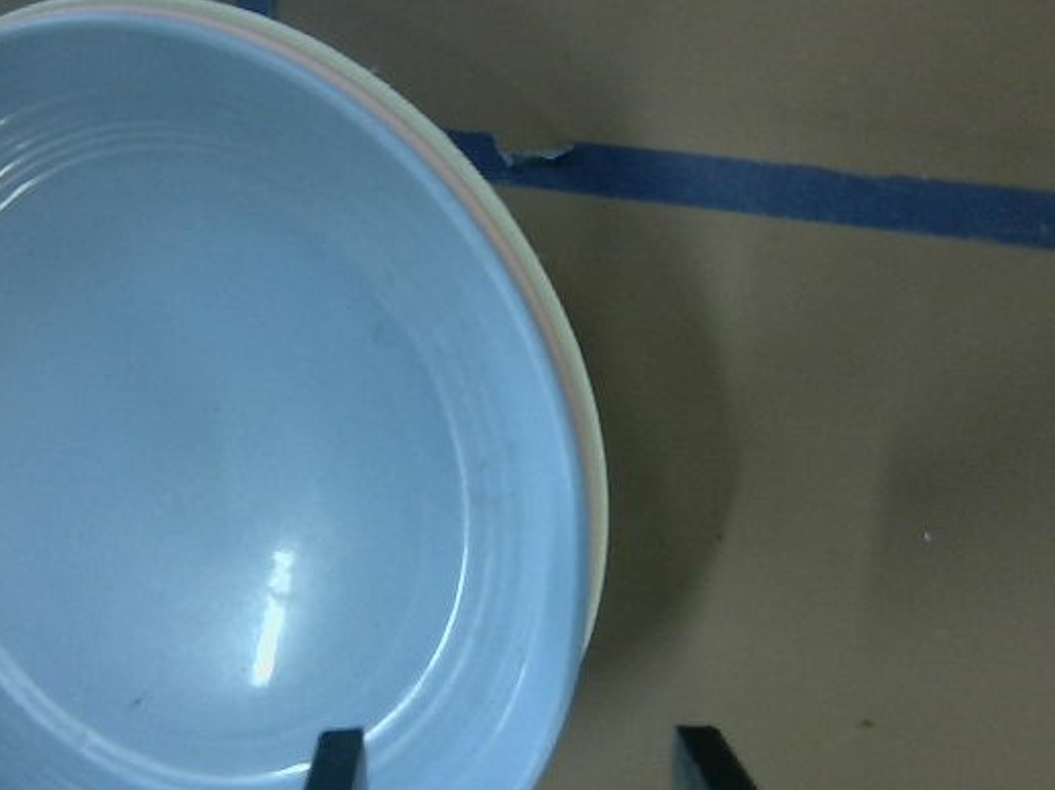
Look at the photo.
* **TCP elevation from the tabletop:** 6.5 centimetres.
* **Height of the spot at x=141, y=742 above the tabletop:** 2.0 centimetres.
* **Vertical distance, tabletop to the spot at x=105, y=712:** 1.9 centimetres.
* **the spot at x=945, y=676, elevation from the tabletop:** 0.0 centimetres.
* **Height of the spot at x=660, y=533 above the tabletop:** 0.0 centimetres.
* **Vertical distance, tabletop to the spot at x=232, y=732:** 1.6 centimetres.
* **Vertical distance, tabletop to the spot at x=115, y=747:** 2.2 centimetres.
